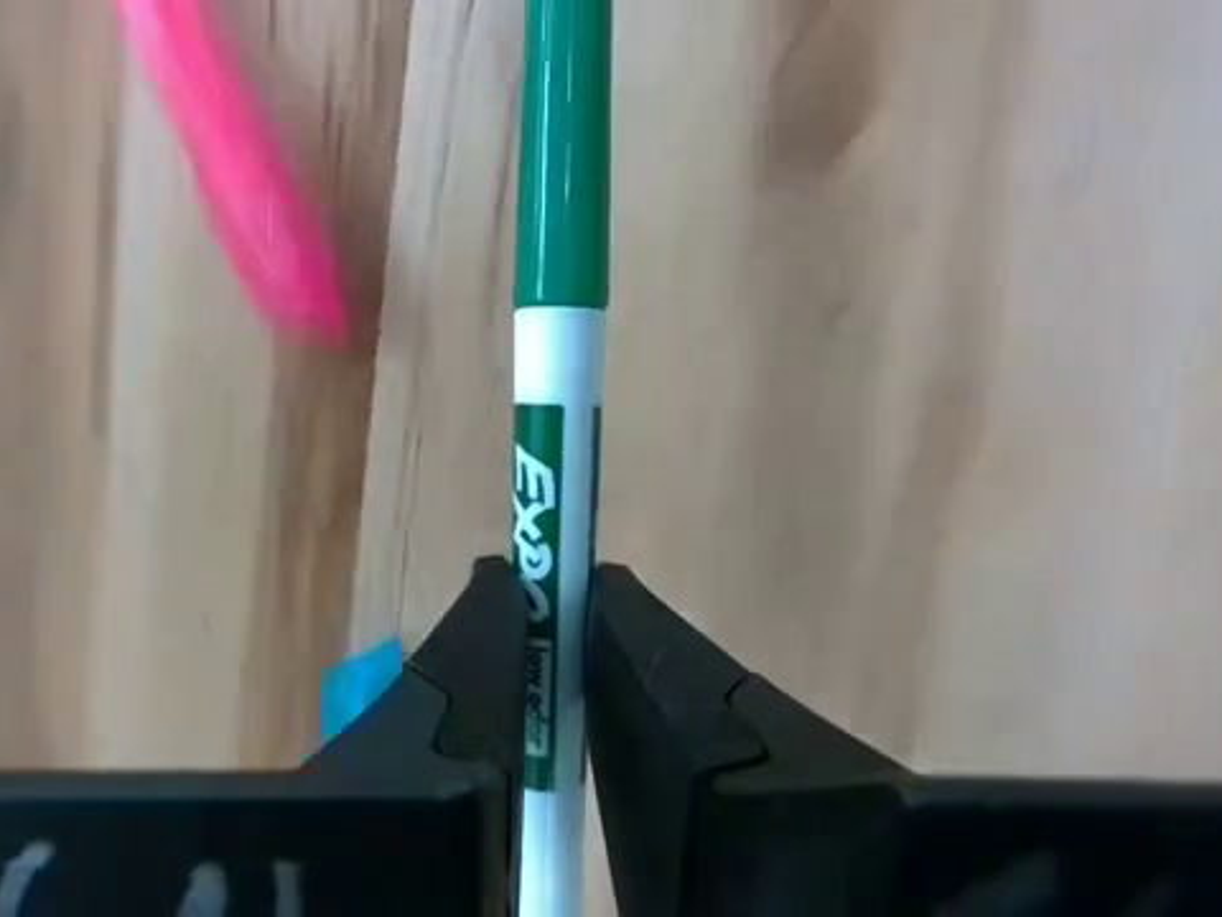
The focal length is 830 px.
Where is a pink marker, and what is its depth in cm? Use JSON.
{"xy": [266, 227], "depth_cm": 12.3}
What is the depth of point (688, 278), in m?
0.129
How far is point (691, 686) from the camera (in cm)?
7.2
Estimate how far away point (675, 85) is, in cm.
12.6
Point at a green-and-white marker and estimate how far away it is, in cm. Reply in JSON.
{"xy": [561, 317], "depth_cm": 8.9}
